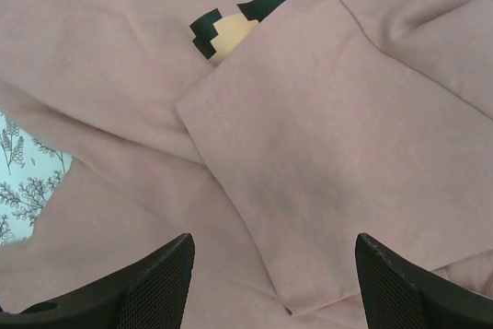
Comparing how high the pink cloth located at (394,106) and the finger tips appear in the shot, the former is higher.
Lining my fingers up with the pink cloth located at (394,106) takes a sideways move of 7.4 cm right.
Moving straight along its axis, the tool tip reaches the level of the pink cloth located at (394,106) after 10.7 cm.
